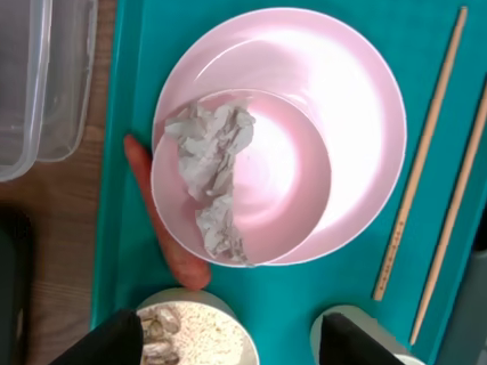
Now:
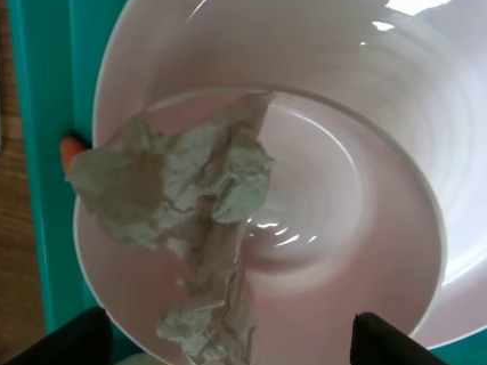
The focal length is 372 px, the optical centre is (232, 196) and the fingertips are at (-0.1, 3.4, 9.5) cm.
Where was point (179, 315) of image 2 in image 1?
[209, 211]
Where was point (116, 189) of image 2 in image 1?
[189, 133]
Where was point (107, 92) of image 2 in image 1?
[165, 99]
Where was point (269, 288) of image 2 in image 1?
[244, 224]
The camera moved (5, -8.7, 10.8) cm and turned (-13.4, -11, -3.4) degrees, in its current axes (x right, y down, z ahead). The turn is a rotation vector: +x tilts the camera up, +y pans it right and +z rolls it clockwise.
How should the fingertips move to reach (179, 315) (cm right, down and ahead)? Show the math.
In image 1: (209, 211)
Lens distortion: small
Without the rotation = (209, 211) rotated by (13.4, 11, 3.4) degrees = (283, 123)
Disparity in y = 123 - 315 = -192 px
Pixels from centre = 123 - 196 = -73 px
Depth = (focal length * move down - pixels from centre * move ahead) / disparity = (372 * (-8.7) - (-73) * 10.8) / (-192) = (-3236.4 - (-788.4)) / (-192) = -2448 / (-192) = 12.8 cm
Right of the camera = (x - centre x) * depth / focal length = (179 - 232) * 12.8 / 372 = -1.8 cm
Down from the camera = (y - centre y) * depth / focal length = (315 - 196) * 12.8 / 372 = 4.1 cm
Offset = (right, down, depth) - fingertips = (-1.8, 4.1, 12.8) - (-0.1, 3.4, 9.5) = (-1.7, 0.7, 3.3) cm
Between the fingers? no
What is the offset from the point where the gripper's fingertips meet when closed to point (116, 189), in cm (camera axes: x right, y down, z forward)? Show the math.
In image 1: (189, 133)
Lens distortion: small
Without the rotation = (189, 133) rotated by (13.4, 11, 3.4) degrees = (267, 38)
Disparity in x = 267 - 116 = 151 px
Pixels from centre = 267 - 232 = 35 px
Depth = (focal length * move right - pixels from centre * move ahead) / disparity = (372 * 5 - 35 * 10.8) / 151 = (1860 - 378) / 151 = 1482 / 151 = 9.8 cm
Right of the camera = (x - centre x) * depth / focal length = (116 - 232) * 9.8 / 372 = -3.1 cm
Down from the camera = (y - centre y) * depth / focal length = (189 - 196) * 9.8 / 372 = -0.2 cm
Offset = (right, down, depth) - fingertips = (-3.1, -0.2, 9.8) - (-0.1, 3.4, 9.5) = (-3.0, -3.6, 0.3) cm
Between the fingers? no
